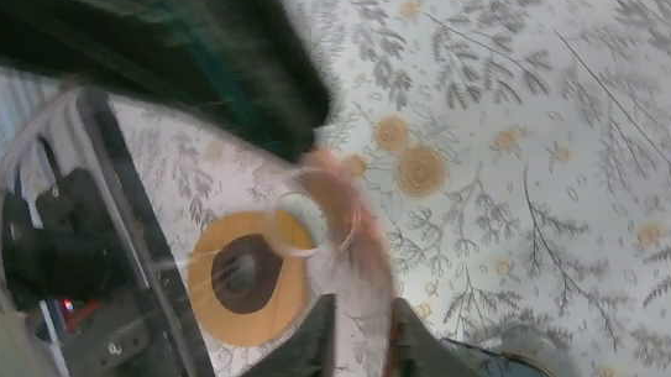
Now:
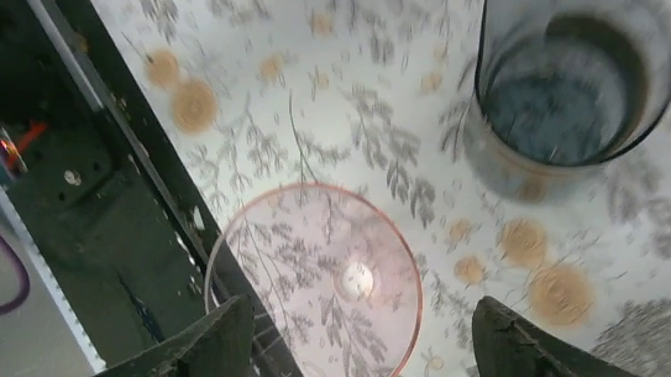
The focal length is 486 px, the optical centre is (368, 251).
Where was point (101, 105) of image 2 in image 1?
[148, 285]
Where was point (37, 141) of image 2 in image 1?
[92, 313]
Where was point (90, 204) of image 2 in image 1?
[127, 370]
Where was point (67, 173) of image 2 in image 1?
[110, 345]
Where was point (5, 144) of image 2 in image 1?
[67, 305]
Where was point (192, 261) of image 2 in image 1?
out of view
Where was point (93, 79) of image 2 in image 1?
[143, 262]
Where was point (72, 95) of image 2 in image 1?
[124, 277]
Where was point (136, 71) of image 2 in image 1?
[178, 261]
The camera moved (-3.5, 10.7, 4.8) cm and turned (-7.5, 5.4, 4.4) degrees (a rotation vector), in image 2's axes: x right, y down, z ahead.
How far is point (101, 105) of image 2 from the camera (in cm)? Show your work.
In image 1: (148, 285)
Lens distortion: small
Corrected for the turn = (148, 285) rotated by (7.5, -5.4, -4.4) degrees = (92, 241)
Parallax in y = 241 - 105 = 136 px
Pixels from centre = 241 - 251 = -10 px
Depth = (focal length · move down - pixels from centre · move ahead) / parallax = (486 · 10.7 - (-10) · 4.8) / 136 = (5200.2 - (-48)) / 136 = 5248.2 / 136 = 38.6 cm
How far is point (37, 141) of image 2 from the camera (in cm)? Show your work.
In image 1: (92, 313)
Lens distortion: small
Corrected for the turn = (92, 313) rotated by (7.5, -5.4, -4.4) degrees = (35, 275)
Parallax in y = 275 - 141 = 134 px
Pixels from centre = 275 - 251 = 24 px
Depth = (focal length · move down - pixels from centre · move ahead) / parallax = (486 · 10.7 - 24 · 4.8) / 134 = (5200.2 - 115.2) / 134 = 5085 / 134 = 37.9 cm
